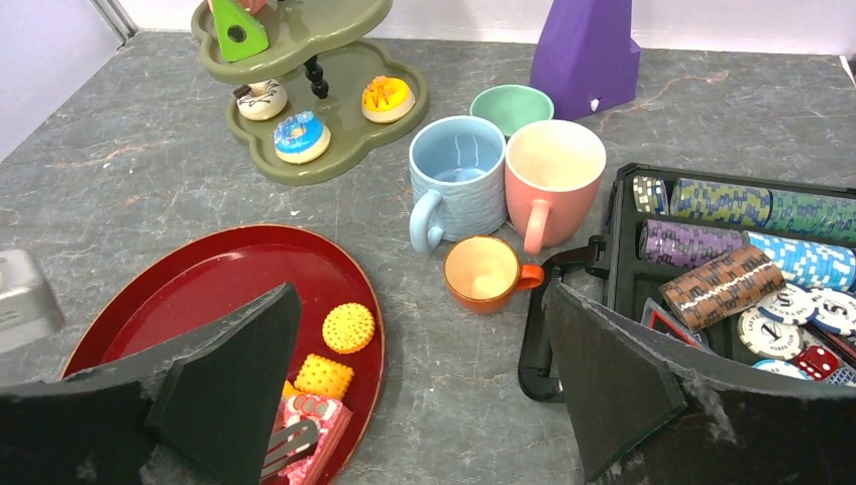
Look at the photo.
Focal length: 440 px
The orange cup located at (x=486, y=273), relative to the gripper: left side or right side? Answer in a sentence. The side of the gripper that the orange cup located at (x=486, y=273) is on is the right.
If the hand keeps moving straight where it points, how far until the fingertips are level with the orange cup located at (x=486, y=273)? Answer in a sentence. The orange cup located at (x=486, y=273) lies ahead of the gripper tips, along the gripper axis, by 0.133 metres.
so is the green tiered stand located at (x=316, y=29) left of the tool tip or what Yes
Along the viewing direction, how far away is the pink mug located at (x=557, y=151)? Answer in a sentence. The photo places the pink mug located at (x=557, y=151) at a depth of 0.392 metres.
Tell me which way, left or right, the TCP should go for the pink mug located at (x=557, y=151). Answer in a sentence. To reach the pink mug located at (x=557, y=151), the hand has to go right.
Along the tool's pointing axis, how far past the tip is the green tiered stand? Answer in a sentence. Depth-wise, along the approach, the green tiered stand lies in front of the fingers by 0.368 metres.
